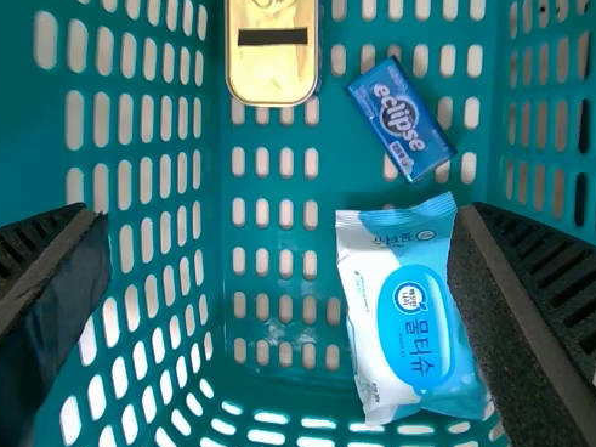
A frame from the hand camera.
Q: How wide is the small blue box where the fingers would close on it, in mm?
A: 35 millimetres
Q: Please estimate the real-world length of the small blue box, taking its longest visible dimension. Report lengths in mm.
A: 75 millimetres
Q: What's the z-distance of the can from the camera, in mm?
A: 280 millimetres
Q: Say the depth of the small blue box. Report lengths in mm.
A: 305 millimetres
